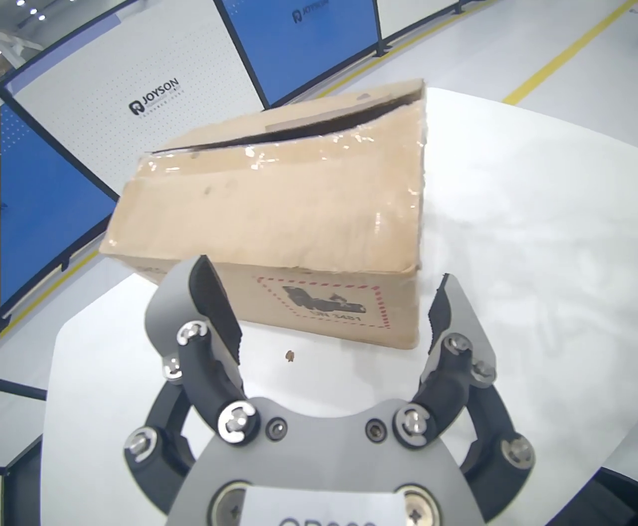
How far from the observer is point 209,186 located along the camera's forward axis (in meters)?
0.211

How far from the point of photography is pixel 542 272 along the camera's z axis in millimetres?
253

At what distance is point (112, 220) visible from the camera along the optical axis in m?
0.242

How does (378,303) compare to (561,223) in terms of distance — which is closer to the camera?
(378,303)

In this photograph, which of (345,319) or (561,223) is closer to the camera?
(345,319)

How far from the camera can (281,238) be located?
162 millimetres

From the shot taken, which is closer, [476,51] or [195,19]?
[195,19]

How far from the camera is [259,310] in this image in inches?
10.21

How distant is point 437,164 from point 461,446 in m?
0.382

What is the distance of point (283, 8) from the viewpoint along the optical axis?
5.996ft

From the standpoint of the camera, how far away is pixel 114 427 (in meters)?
0.300

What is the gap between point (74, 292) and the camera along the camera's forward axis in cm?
164.7

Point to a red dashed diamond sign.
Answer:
[319,305]

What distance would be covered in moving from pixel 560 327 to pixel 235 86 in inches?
99.87

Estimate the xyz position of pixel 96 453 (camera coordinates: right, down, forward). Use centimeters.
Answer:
(-30.6, 25.4, 28.6)

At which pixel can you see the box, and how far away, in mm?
(278,209), 173 mm

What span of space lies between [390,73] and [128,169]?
242.7 cm

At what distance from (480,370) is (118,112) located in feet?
7.986

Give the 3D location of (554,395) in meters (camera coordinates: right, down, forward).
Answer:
(0.204, 0.119, 0.194)
